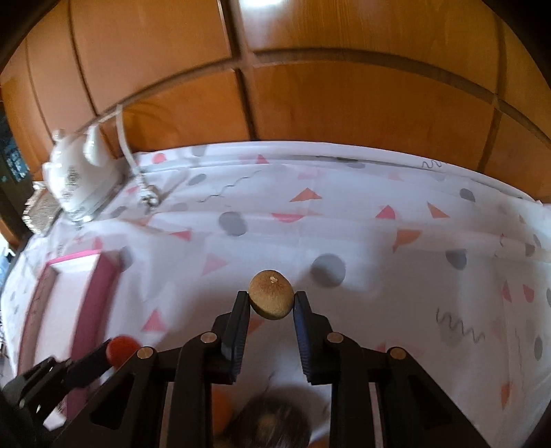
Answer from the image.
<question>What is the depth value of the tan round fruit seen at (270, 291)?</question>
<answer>10.7 cm</answer>
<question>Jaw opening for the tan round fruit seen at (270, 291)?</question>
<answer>2.7 cm</answer>
